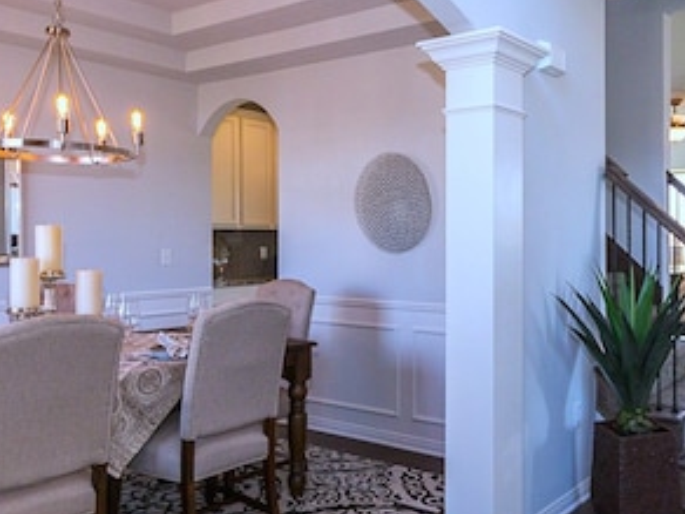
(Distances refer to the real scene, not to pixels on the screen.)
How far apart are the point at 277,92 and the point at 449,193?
8.68ft

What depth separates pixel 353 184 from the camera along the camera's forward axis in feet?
15.2

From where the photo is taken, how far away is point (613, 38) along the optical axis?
14.2ft

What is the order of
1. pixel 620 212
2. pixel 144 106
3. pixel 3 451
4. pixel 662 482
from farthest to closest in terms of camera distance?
pixel 144 106
pixel 620 212
pixel 662 482
pixel 3 451

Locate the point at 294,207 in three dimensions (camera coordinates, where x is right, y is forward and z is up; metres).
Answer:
(-0.29, 5.00, 0.34)

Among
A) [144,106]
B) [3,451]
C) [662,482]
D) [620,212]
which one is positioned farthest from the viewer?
[144,106]

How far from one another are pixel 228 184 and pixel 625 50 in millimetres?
3485

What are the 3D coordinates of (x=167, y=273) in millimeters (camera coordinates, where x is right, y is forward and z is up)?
(-1194, 5390, -119)

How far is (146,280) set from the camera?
527 cm

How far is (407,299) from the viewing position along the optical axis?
14.3ft

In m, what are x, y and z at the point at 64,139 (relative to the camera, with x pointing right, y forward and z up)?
(-1.13, 3.27, 0.50)

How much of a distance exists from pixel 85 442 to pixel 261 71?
318 centimetres

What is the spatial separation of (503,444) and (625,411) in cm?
67

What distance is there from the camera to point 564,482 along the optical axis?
3111 mm

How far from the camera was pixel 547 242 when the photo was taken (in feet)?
9.75

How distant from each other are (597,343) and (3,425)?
2.21m

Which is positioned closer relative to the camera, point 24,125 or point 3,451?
point 3,451

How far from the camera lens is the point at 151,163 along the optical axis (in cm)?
528

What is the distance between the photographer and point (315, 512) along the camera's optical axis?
3.32 m

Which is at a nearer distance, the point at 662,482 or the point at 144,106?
the point at 662,482

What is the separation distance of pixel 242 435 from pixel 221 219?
11.2 feet

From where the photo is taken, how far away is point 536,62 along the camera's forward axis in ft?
8.99
